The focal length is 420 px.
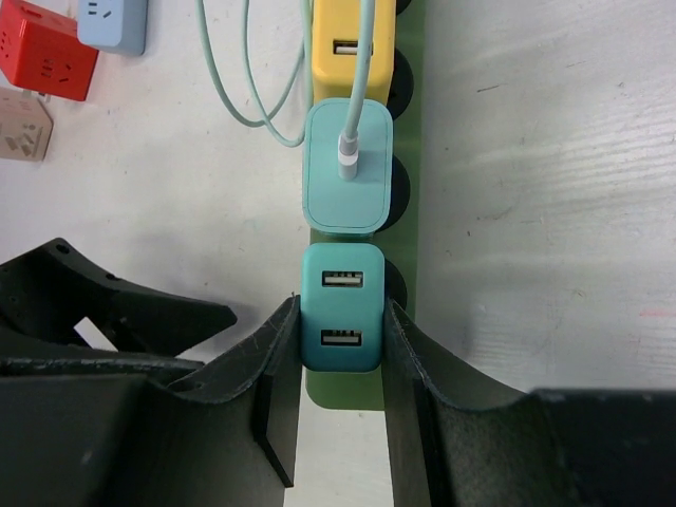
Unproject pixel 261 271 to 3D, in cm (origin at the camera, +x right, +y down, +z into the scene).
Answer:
(-5.6, 0.8, 27.6)

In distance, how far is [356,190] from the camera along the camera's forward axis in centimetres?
12.5

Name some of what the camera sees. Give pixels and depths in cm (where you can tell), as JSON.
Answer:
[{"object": "pale blue-green adapter", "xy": [349, 201], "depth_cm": 12.5}, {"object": "thin pale cable", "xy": [216, 79]}, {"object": "teal plug", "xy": [340, 322], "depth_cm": 13.0}, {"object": "yellow adapter", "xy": [349, 43]}]

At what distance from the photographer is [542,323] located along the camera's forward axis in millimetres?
180

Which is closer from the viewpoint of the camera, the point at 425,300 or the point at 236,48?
the point at 425,300

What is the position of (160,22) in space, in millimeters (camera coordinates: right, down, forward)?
(-149, -189, 327)

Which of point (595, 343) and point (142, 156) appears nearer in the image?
point (595, 343)

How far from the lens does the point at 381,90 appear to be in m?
0.130

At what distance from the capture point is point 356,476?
0.241 metres

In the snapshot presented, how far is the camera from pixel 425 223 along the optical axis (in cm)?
20.8

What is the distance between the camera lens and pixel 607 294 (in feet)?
0.542

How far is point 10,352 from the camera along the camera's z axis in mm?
171

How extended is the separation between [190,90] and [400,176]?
0.227m

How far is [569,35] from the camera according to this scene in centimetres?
16.8

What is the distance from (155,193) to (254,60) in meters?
0.143

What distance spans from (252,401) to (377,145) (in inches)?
3.24

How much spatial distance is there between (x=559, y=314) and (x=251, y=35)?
24.8cm

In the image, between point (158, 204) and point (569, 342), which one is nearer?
point (569, 342)
